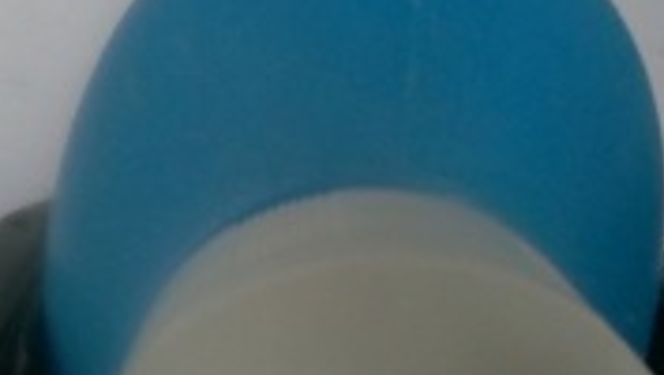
(1) What distance separates the blue bottle at (365, 106) from the camera? Answer in a sentence.
Solution: The distance from the camera to the blue bottle at (365, 106) comes out to 2.9 inches.
